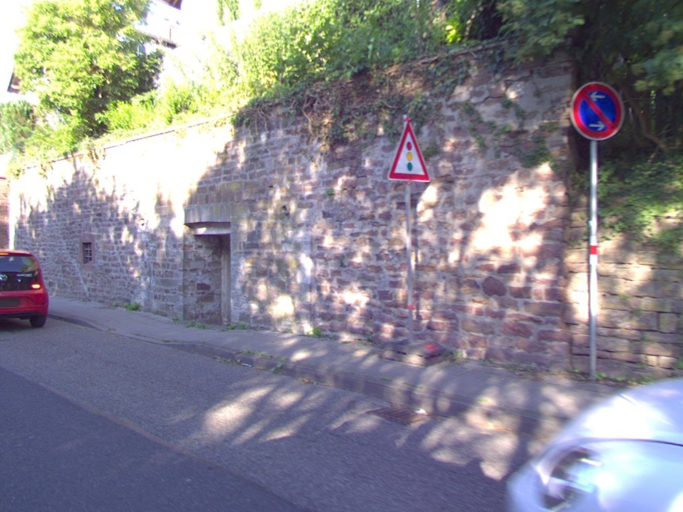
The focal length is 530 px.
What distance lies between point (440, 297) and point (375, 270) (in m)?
1.12

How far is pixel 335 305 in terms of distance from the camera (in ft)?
26.7

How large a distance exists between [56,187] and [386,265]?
11686mm

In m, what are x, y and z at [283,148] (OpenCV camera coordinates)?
(-0.96, -1.75, 8.81)

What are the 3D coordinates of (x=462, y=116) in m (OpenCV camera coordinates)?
(1.51, -1.69, 6.51)

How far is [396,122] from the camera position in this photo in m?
7.22

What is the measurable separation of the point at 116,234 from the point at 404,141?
8.89 metres

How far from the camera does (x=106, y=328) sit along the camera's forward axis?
10.4 m

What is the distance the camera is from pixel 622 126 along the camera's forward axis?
5415 millimetres

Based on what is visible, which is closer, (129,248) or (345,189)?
(345,189)

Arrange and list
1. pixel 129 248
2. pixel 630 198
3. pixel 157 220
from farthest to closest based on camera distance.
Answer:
pixel 129 248
pixel 157 220
pixel 630 198

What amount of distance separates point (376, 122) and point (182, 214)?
518 cm

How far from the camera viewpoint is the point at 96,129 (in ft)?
47.3

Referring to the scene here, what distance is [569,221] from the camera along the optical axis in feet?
19.2

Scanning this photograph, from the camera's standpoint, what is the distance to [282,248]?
886 cm

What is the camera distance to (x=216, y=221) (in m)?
10.1

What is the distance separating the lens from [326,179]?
8209 millimetres

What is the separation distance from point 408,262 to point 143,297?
7127 millimetres

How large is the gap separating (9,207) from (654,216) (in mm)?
19570

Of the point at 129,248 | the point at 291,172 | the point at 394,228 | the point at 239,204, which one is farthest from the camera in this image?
the point at 129,248

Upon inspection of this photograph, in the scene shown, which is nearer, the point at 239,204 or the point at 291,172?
the point at 291,172

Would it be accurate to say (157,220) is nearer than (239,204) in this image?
No

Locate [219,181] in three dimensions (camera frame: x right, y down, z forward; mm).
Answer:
(-2284, -1368, 10000)
